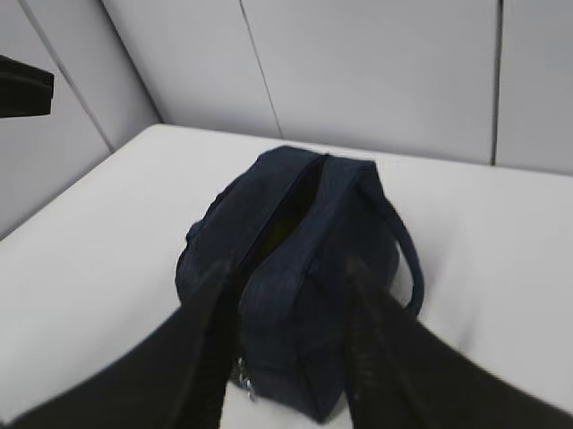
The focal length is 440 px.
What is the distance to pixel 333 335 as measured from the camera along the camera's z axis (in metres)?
0.380

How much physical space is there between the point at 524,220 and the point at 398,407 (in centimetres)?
56.5

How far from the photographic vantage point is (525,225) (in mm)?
549

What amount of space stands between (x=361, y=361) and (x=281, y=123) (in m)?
0.819

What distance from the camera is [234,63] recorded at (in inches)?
33.59

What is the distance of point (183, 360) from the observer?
0.240 ft

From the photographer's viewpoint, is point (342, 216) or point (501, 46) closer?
point (342, 216)

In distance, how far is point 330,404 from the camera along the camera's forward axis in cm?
41.5

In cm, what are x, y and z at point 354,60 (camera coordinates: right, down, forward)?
(10.1, -21.4, 68.1)

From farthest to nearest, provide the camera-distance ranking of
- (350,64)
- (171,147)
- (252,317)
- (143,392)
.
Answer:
(171,147) > (350,64) > (252,317) > (143,392)

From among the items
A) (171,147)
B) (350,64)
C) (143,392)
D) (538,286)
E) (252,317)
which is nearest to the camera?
(143,392)

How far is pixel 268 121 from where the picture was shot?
0.912m

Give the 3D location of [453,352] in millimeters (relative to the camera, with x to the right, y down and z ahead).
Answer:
(29, 27, 77)

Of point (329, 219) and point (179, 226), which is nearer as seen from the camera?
point (329, 219)

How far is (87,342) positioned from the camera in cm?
58.0

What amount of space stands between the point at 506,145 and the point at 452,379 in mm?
638

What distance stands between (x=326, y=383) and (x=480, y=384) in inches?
14.09

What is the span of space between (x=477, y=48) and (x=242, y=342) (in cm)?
45.8

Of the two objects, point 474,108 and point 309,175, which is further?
point 474,108

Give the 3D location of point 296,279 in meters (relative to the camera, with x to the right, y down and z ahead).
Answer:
(0.006, 0.062, 0.339)

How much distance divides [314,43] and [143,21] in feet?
1.419

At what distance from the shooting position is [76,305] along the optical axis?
639 mm

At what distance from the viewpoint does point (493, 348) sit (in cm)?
44.2
